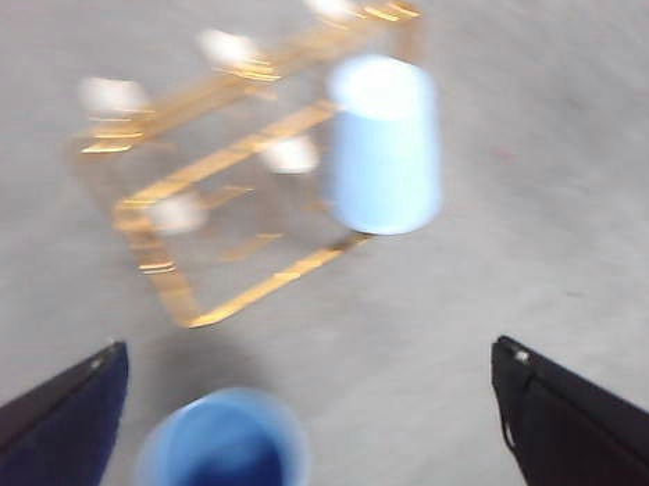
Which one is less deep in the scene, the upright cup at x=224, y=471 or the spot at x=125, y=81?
the upright cup at x=224, y=471
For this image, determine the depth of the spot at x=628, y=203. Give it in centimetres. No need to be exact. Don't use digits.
fifty-three centimetres
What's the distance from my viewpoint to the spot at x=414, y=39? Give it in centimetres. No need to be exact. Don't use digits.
sixty centimetres
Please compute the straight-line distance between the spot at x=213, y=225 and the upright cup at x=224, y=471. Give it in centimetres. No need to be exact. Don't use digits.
twenty centimetres
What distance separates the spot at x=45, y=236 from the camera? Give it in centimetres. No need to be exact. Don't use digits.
fifty-two centimetres
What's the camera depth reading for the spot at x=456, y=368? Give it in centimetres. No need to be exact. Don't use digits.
forty-seven centimetres
